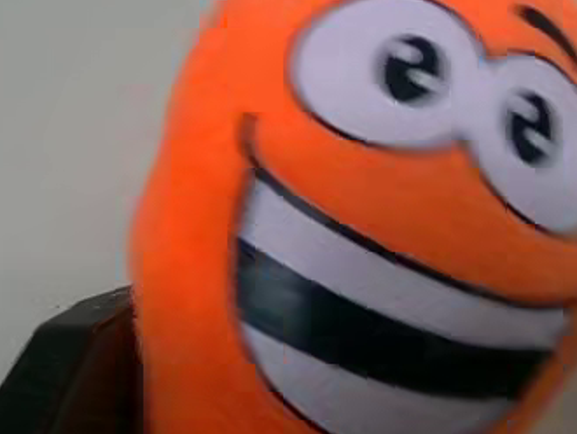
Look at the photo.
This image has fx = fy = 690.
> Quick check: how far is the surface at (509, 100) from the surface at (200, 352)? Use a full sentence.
Taking depth into account, the surface at (509, 100) and the surface at (200, 352) are 1.7 inches apart.
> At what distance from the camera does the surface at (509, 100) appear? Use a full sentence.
Looking through the camera, the surface at (509, 100) is about 2.9 inches away.
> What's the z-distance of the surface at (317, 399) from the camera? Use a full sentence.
The camera sees the surface at (317, 399) at a depth of 2.7 inches.
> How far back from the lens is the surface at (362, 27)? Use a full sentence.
The depth at the surface at (362, 27) is 3.0 inches.
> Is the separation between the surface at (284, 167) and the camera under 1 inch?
No.
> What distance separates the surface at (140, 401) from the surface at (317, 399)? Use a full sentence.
The distance separating the surface at (140, 401) and the surface at (317, 399) is roughly 0.8 inches.
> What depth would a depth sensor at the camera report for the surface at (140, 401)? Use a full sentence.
From the look of it, the surface at (140, 401) is 3.0 inches from the camera.
